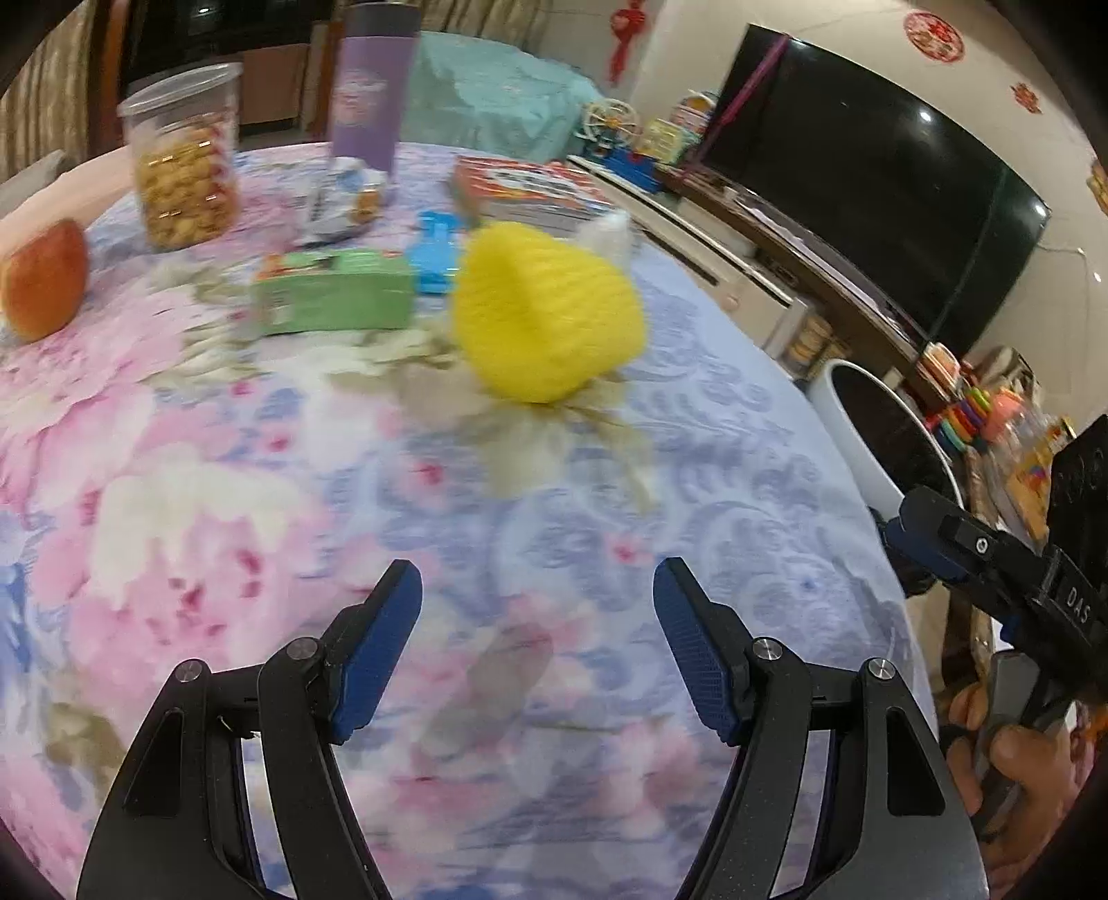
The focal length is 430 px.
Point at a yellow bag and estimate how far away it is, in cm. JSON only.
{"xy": [544, 313], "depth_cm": 15.1}
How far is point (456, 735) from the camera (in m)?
0.109
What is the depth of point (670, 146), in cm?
129.8
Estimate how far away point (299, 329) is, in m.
0.188
